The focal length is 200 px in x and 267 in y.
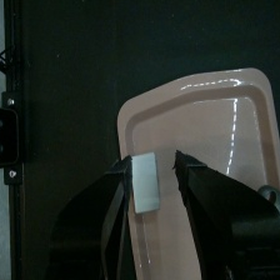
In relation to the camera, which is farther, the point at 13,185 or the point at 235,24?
the point at 13,185

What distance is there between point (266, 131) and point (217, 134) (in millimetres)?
48

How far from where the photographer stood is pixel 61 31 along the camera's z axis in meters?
0.237

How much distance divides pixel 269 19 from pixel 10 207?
344 millimetres

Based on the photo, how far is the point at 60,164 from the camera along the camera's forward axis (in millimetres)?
232

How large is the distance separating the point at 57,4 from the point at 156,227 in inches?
8.99

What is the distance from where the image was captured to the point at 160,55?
218 millimetres

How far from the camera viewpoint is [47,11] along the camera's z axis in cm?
24.0

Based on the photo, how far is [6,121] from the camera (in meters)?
0.227

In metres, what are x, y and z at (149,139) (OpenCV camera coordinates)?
(0.010, -0.001, 0.212)

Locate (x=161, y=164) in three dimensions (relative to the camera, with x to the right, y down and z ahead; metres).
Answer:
(0.024, 0.020, 0.212)

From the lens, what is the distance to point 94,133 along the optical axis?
0.228m

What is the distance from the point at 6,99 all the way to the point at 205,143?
24.4 cm

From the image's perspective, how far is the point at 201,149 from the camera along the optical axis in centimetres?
20.5

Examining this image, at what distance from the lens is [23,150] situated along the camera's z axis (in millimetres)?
237

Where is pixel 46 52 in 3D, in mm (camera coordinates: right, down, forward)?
(-113, -79, 239)

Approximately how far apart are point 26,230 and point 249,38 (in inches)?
11.88

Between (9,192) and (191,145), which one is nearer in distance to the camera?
(191,145)

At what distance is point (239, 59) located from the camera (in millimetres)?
205

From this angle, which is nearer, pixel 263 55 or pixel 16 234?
pixel 263 55

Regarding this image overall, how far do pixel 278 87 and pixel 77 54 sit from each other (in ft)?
0.737
